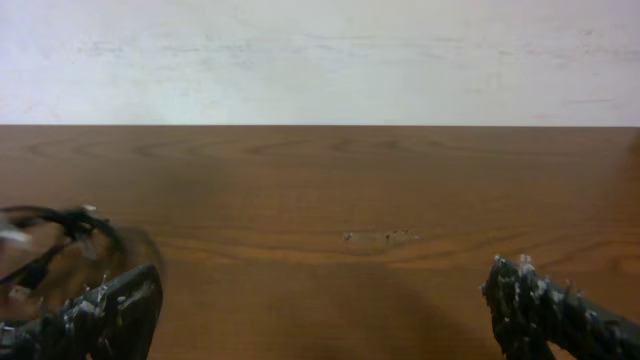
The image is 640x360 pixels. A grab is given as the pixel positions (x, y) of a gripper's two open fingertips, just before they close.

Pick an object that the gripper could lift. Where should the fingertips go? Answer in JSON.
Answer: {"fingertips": [[51, 232], [95, 212]]}

